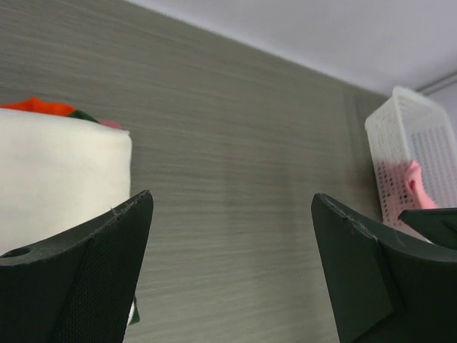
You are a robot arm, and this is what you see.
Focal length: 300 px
- How close are the fingertips to the white cloth located at (65, 166), distance-wise? No need to be exact. Spell it out.
- Twenty centimetres
